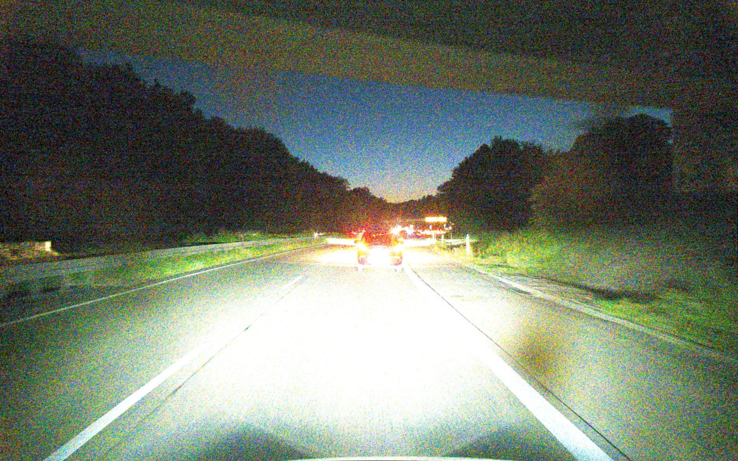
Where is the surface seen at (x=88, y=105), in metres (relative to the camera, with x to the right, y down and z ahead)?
(-26.32, -10.65, 57.02)

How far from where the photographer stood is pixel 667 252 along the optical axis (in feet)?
67.0

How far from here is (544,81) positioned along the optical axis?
1827 cm

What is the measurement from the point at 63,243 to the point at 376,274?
46.3 meters

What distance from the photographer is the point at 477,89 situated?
64.5ft

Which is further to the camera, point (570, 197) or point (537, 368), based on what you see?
point (570, 197)

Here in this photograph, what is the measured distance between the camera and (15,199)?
54.9 metres

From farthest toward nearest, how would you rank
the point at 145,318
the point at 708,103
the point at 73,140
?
the point at 73,140
the point at 708,103
the point at 145,318

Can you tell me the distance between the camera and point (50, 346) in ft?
26.3

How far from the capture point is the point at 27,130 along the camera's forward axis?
177 ft

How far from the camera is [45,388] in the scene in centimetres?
584

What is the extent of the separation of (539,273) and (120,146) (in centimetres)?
4807

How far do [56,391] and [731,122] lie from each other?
79.3 ft

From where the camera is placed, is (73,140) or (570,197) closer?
(570,197)

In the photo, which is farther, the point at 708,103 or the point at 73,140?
the point at 73,140

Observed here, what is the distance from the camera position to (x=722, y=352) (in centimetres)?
807

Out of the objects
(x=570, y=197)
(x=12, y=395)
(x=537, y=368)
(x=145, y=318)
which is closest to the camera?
(x=12, y=395)

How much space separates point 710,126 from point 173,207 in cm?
6277

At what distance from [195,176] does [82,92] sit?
16.7 meters

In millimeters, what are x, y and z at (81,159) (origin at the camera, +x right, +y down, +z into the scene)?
(-25971, -5700, 54840)

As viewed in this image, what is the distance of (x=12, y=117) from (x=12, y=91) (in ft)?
8.59

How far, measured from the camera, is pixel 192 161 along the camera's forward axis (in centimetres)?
6988

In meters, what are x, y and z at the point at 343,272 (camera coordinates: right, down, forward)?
(-1.15, 1.57, 22.47)
